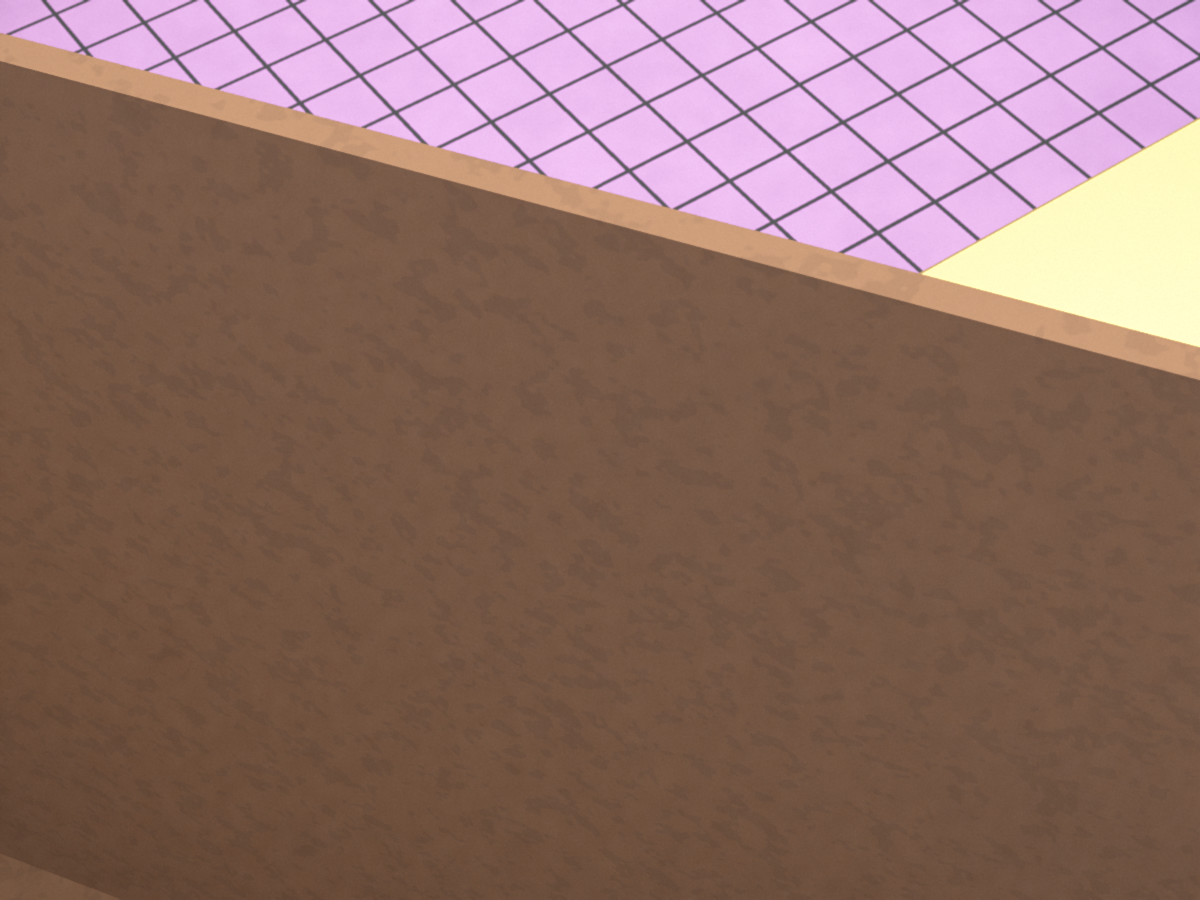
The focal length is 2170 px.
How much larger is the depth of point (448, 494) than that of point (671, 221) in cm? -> 4.8 cm
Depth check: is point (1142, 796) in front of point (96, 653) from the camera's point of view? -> yes
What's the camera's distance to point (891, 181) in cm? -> 154.8 cm
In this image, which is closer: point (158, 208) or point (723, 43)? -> point (158, 208)
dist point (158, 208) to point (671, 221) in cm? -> 6.3 cm
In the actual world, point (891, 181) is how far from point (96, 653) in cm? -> 126.5 cm
